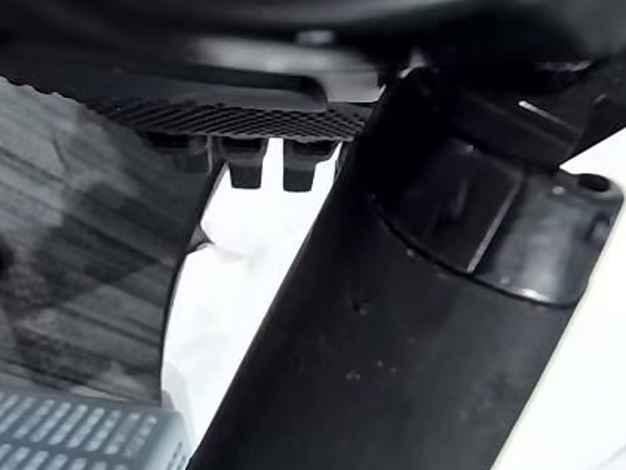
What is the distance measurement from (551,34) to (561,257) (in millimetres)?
25

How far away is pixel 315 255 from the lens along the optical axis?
0.198 ft

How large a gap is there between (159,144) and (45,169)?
54.3 cm

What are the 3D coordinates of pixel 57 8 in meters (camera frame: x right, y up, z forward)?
(-0.026, 0.023, 0.045)

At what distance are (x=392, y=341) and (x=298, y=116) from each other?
0.140ft

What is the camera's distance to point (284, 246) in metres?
0.281

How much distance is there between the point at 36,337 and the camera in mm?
630

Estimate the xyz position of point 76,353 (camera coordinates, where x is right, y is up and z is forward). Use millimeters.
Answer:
(-363, -182, 660)

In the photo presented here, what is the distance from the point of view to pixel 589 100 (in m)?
0.056

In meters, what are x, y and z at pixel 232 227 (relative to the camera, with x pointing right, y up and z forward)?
(-0.050, 0.004, 0.270)

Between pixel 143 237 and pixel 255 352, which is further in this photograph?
pixel 143 237

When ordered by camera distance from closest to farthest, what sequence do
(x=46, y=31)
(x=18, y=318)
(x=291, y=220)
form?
1. (x=46, y=31)
2. (x=291, y=220)
3. (x=18, y=318)

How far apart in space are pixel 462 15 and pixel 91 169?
0.614 metres

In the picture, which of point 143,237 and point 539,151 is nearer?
point 539,151

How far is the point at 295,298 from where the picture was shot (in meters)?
0.061

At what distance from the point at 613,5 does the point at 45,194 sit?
2.115 feet

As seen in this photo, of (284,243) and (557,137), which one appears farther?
(284,243)

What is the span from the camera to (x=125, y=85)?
0.060 metres

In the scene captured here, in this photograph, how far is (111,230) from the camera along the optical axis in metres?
0.608

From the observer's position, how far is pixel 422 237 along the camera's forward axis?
55 millimetres

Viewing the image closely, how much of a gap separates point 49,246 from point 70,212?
0.187ft

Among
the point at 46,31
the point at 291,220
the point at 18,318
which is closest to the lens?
the point at 46,31

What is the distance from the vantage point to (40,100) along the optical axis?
53.1 centimetres
